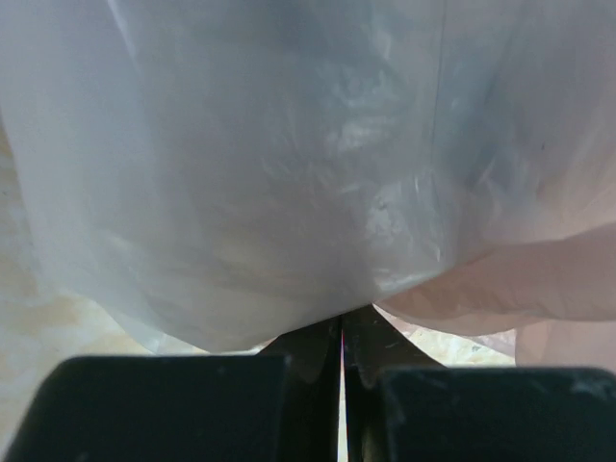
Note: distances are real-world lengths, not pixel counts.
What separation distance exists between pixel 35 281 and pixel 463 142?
19.6cm

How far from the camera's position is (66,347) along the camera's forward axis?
209mm

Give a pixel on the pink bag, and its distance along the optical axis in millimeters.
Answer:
(603, 260), 178 millimeters

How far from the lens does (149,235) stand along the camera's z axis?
16.6cm

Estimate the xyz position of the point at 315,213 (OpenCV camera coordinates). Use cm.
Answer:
(0.3, -0.7, 15.4)

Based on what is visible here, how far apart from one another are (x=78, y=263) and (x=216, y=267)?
6.7cm

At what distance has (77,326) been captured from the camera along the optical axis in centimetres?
20.8

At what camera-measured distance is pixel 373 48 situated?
0.509ft

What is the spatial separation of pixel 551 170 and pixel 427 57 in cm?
7.2

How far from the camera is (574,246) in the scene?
0.180 meters

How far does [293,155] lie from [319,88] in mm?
27

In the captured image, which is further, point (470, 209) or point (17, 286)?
point (17, 286)

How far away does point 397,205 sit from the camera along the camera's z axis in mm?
157

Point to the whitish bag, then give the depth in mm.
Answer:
(247, 192), 157 mm

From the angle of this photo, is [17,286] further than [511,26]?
Yes

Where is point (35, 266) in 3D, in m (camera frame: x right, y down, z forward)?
(-0.119, 0.015, 0.192)

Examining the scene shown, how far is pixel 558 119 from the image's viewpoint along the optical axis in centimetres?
16.7

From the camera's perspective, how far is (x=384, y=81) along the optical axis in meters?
0.157
